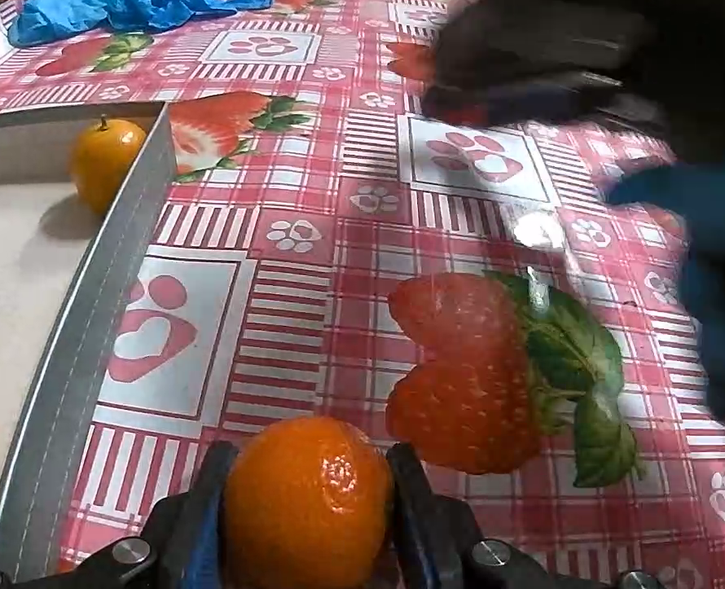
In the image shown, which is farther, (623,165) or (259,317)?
(623,165)

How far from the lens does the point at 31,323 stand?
0.14 m

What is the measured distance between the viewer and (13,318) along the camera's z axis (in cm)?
14.0

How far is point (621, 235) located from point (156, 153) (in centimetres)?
20.2

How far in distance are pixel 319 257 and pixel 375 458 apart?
0.297 ft

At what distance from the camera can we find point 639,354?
0.17m

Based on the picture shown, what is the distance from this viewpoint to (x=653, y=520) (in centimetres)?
12.2

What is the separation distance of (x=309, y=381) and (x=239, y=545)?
0.06m

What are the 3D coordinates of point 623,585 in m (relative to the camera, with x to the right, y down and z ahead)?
(0.044, 0.046, 0.064)

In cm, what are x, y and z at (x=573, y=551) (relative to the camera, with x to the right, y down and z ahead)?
(5.9, 6.8, 11.5)

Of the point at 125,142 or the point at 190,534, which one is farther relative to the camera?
the point at 125,142

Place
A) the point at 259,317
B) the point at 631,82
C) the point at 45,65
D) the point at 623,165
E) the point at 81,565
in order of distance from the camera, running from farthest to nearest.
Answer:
the point at 45,65
the point at 623,165
the point at 259,317
the point at 631,82
the point at 81,565

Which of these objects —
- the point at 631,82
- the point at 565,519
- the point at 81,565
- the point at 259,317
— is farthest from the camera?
the point at 259,317

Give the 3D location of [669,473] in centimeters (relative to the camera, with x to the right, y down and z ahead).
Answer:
(10.1, 5.5, 13.3)

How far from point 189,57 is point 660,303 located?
308 millimetres

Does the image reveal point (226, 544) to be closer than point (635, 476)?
Yes

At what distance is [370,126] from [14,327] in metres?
0.19

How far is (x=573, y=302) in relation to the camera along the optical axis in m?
0.18

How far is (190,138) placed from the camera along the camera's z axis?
0.744 feet

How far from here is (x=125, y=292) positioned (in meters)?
0.15

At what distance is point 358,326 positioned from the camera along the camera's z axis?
15.9 cm

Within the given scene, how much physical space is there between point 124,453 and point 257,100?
0.659 feet

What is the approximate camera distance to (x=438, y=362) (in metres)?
0.15
